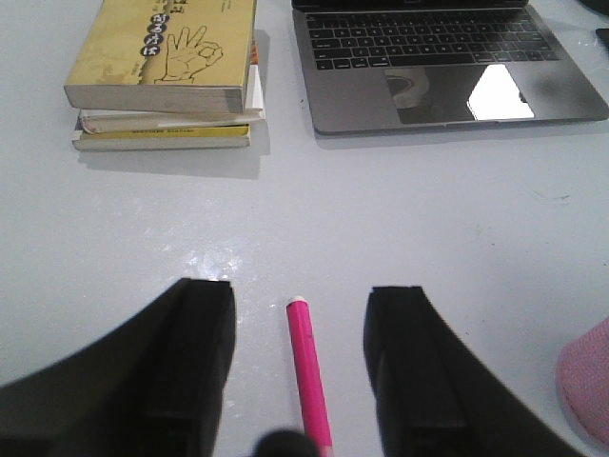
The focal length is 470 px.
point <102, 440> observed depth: 7 cm.
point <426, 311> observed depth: 10 cm.
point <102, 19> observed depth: 44 cm.
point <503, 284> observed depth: 36 cm.
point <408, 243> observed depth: 38 cm.
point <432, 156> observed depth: 44 cm.
